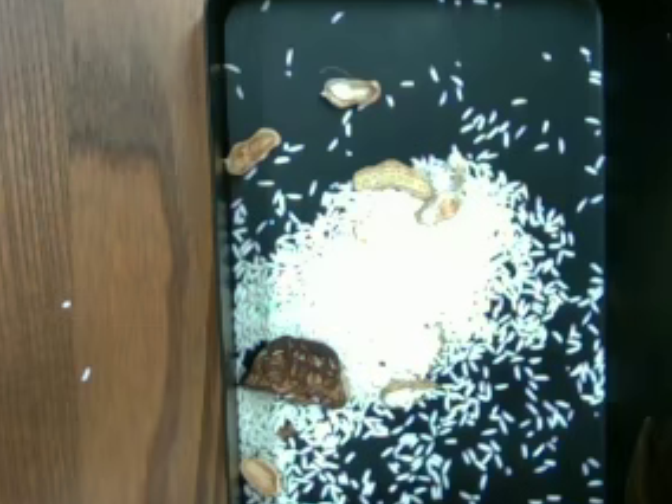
measured depth of the spot at column 74, row 230 = 31 cm.
the spot at column 275, row 178 depth value = 32 cm.
camera depth of the spot at column 341, row 154 = 33 cm.
the spot at column 31, row 131 distance from the spot at column 341, row 154 = 13 cm.
the spot at column 235, row 285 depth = 32 cm.
viewer distance to the spot at column 408, row 389 = 35 cm.
the spot at column 31, row 131 distance to camera = 30 cm.
